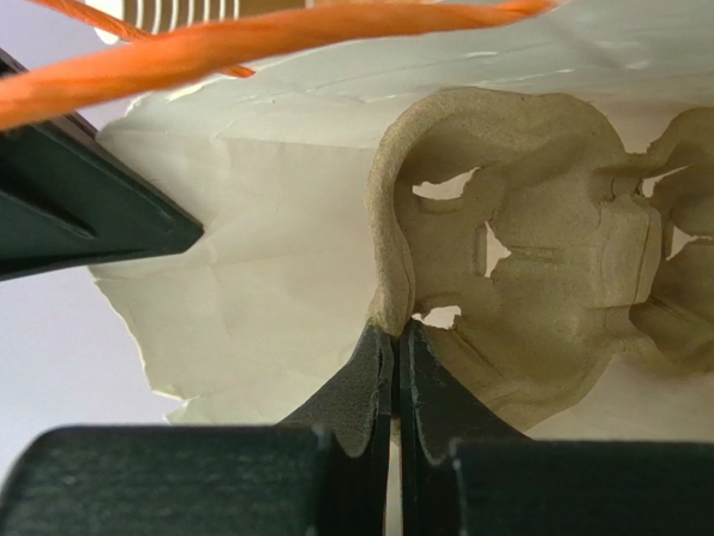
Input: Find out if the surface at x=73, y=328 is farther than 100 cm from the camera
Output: no
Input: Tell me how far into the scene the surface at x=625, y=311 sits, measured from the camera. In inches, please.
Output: Around 6.1 in.
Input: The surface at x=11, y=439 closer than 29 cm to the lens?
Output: no
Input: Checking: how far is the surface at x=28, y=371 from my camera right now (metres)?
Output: Somewhere near 0.637 m.
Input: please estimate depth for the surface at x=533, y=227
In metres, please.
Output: Roughly 0.153 m.
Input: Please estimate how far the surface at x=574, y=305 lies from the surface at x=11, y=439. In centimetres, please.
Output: 67.3 cm
